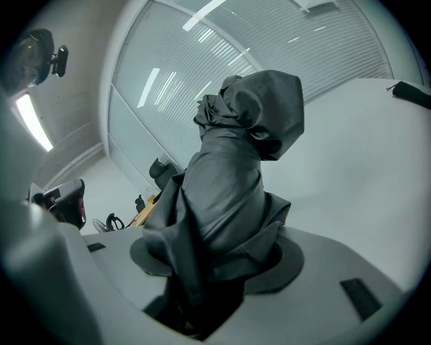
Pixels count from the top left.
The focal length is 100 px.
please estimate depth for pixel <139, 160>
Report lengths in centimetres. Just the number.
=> 132.2
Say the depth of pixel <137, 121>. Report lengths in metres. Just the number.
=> 0.889
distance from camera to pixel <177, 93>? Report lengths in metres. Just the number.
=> 0.619
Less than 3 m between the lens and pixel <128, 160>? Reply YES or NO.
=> YES
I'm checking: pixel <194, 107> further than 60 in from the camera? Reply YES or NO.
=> NO
